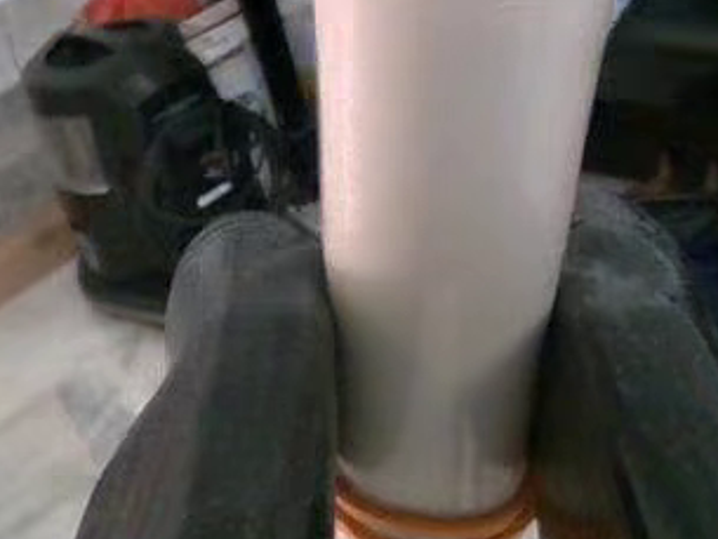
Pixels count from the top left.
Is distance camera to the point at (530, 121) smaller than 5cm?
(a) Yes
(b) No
b
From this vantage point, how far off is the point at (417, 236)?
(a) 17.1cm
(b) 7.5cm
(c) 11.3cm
b
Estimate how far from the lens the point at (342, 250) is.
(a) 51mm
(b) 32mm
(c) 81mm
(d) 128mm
c
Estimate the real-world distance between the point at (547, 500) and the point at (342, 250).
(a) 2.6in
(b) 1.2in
b
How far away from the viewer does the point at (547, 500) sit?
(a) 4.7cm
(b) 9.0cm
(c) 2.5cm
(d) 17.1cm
b
